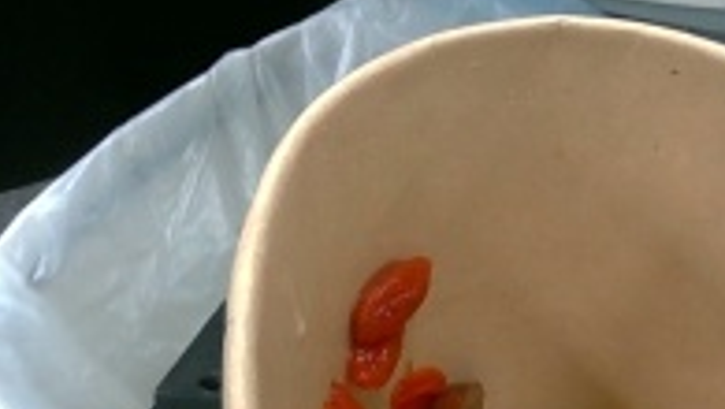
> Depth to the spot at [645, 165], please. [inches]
About 4.3 in.
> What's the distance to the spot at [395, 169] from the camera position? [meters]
About 0.102 m.
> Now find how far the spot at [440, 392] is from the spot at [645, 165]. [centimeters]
About 5.3 cm.
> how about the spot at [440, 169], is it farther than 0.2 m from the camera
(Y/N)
N.
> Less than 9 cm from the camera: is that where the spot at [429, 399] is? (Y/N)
N.
